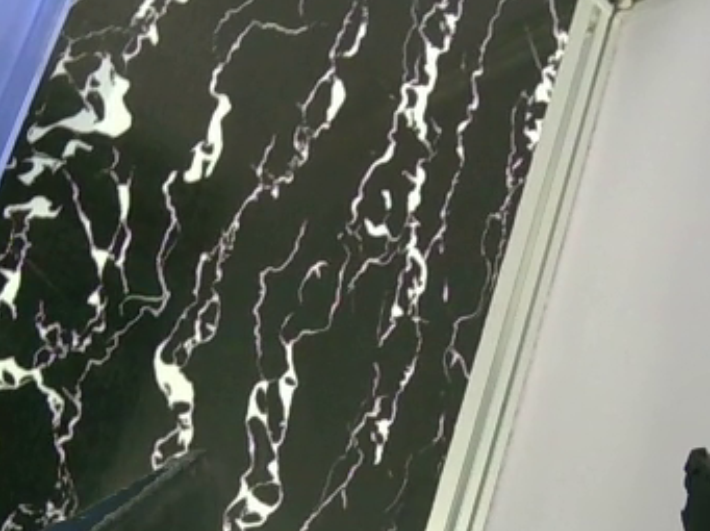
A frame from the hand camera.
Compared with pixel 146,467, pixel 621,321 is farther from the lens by 139 mm.
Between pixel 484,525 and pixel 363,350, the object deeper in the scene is pixel 484,525.
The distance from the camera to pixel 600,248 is 597 mm.
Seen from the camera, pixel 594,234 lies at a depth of 610 mm.
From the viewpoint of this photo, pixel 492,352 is 537 mm away.
